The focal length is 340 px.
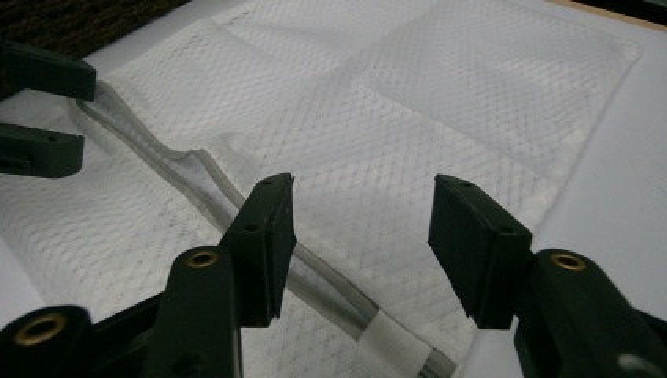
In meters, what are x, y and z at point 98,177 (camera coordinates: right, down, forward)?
(-0.132, -0.006, 0.191)

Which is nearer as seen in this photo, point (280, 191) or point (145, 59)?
point (280, 191)

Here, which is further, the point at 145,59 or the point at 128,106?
the point at 145,59

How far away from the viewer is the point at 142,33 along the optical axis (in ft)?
0.918

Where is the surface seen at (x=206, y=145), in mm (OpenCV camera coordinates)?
(-62, -21, 168)

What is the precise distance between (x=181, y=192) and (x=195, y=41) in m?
0.145

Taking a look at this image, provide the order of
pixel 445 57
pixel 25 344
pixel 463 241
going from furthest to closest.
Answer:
pixel 445 57
pixel 463 241
pixel 25 344

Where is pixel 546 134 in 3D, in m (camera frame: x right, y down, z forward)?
(0.130, -0.033, 0.206)

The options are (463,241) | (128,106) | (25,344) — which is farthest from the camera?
(128,106)

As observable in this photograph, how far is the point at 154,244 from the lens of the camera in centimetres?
16.3

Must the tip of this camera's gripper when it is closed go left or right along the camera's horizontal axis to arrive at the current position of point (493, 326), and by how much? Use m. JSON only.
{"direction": "right", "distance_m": 0.027}

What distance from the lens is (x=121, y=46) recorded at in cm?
26.9

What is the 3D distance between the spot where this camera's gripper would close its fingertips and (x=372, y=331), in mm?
53

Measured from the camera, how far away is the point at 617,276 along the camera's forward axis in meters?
0.155

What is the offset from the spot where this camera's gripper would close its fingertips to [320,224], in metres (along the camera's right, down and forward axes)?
(-0.015, 0.011, 0.054)

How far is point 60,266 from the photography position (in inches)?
6.17

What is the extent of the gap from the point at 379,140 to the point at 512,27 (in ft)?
0.572

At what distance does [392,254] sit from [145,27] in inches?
11.01

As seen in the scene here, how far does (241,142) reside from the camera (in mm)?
181

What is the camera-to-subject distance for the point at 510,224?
0.073m

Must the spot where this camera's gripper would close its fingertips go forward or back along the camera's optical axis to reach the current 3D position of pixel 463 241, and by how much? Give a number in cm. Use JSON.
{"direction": "back", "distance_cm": 3.0}

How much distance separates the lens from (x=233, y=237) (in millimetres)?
69

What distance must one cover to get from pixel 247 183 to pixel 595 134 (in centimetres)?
20.7

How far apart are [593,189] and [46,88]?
1.009 ft

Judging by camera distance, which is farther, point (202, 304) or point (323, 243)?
point (323, 243)

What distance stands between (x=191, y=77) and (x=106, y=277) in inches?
5.69

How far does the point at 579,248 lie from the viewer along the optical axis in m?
0.163
